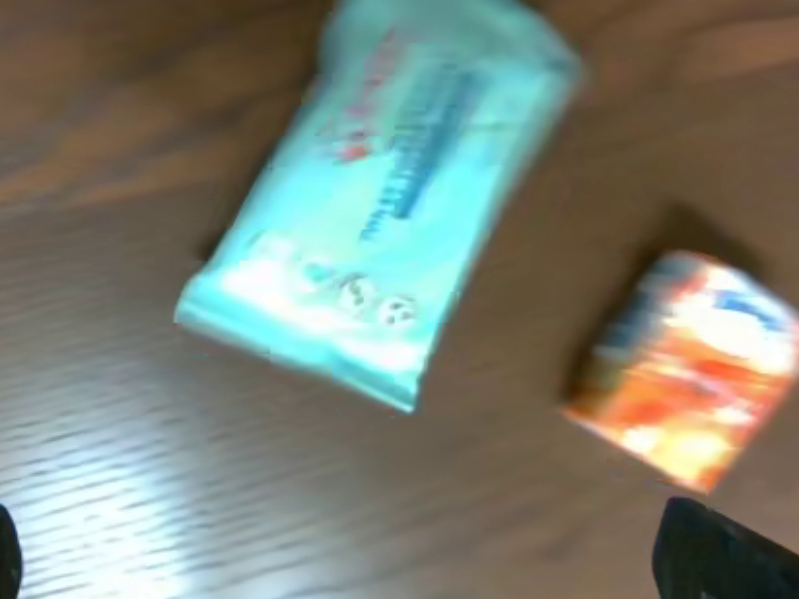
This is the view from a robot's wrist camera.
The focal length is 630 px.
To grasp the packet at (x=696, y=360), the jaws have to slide right.
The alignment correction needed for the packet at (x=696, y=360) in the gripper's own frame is 130 mm right and 31 mm down.
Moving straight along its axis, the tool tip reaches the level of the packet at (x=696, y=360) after 126 mm.
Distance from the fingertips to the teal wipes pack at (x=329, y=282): 115 mm.
